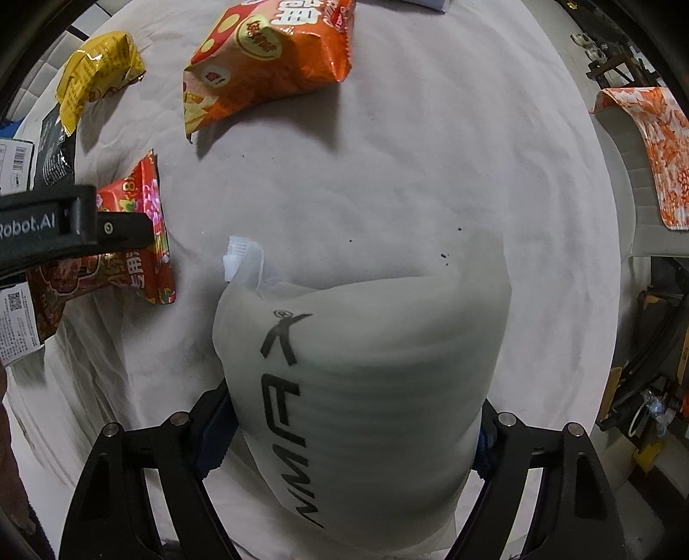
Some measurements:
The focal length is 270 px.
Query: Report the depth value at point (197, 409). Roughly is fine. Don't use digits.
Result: seven centimetres
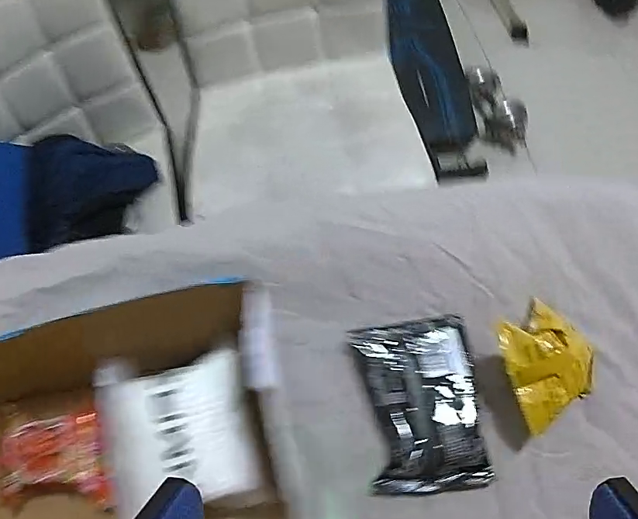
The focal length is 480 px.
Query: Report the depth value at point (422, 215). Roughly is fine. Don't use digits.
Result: thirty-eight centimetres
